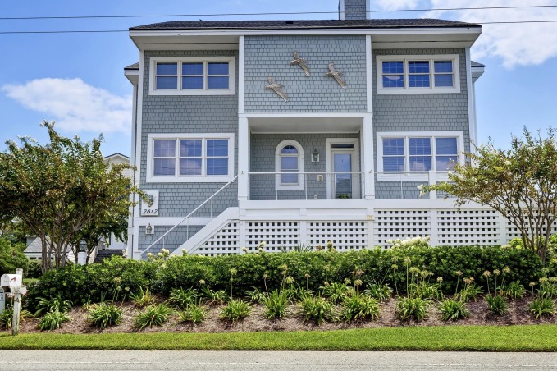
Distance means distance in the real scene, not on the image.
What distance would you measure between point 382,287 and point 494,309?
6.66 ft

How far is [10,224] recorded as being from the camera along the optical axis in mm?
12073

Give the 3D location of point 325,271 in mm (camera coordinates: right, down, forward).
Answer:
(920, 1685, 10720)

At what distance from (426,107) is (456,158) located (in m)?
1.90

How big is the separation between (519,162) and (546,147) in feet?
1.96

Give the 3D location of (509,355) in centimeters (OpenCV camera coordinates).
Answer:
(316, 233, 735)

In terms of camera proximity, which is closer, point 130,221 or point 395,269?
point 395,269

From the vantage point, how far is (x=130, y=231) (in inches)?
657

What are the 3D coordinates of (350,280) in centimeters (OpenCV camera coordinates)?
(141, 185, 1064)

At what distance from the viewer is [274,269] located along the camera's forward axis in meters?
10.8

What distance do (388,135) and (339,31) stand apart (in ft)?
11.8

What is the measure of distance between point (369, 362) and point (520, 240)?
796 cm

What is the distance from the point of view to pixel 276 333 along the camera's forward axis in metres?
8.67

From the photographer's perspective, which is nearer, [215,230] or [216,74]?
[215,230]

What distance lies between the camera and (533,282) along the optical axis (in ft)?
33.0

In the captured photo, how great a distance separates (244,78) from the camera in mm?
16802

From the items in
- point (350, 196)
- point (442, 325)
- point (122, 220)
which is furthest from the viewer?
point (122, 220)

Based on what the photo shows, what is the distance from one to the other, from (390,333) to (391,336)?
6.8 inches

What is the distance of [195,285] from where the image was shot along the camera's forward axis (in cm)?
1070

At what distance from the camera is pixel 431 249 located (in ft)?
37.4

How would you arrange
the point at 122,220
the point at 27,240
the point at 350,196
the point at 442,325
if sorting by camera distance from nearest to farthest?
the point at 442,325 → the point at 350,196 → the point at 122,220 → the point at 27,240

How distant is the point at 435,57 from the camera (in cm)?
1772
